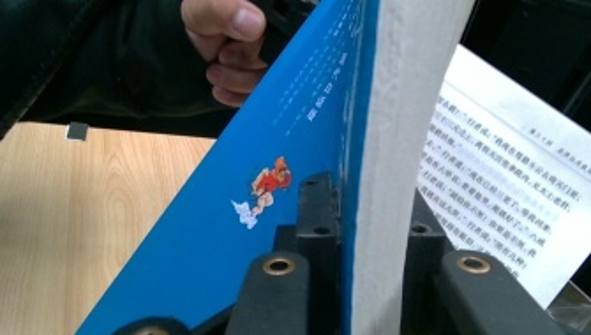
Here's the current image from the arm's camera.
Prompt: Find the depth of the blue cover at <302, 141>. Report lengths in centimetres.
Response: 14.4 cm.

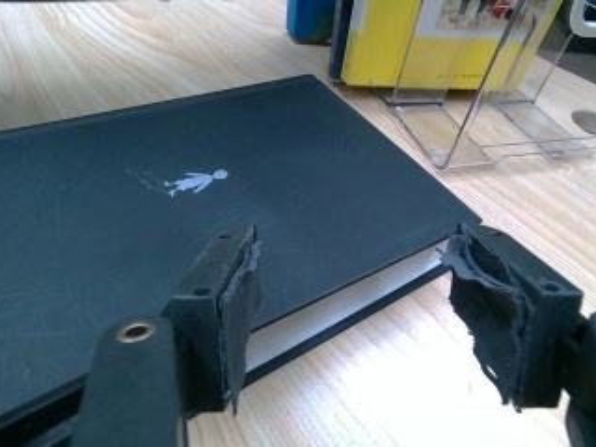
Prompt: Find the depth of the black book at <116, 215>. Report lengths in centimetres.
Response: 16.0 cm.

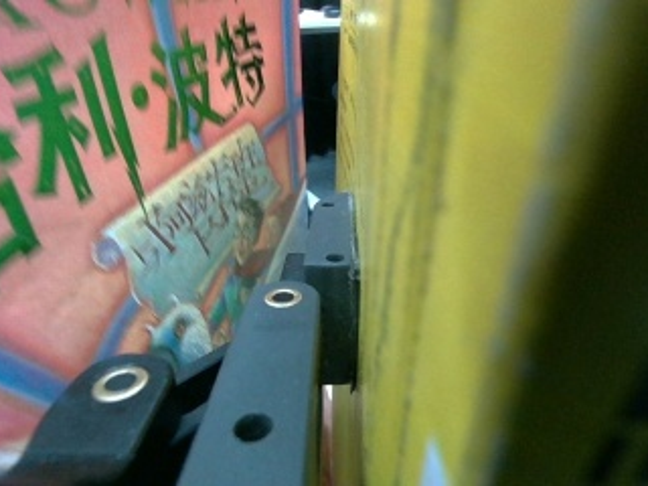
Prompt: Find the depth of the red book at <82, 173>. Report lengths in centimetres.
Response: 7.9 cm.

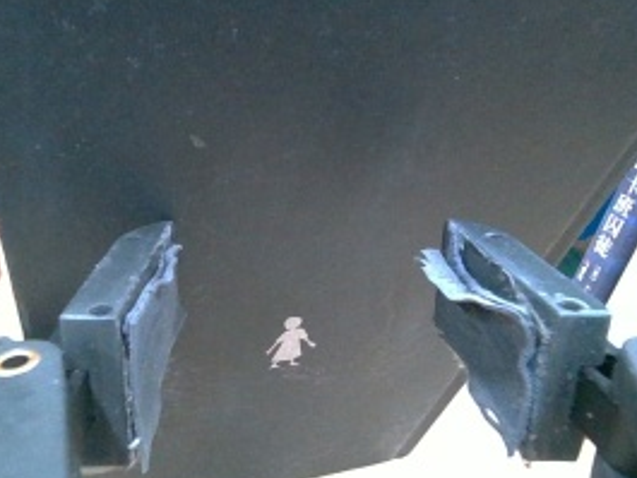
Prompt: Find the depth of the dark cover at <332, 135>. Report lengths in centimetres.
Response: 11.1 cm.

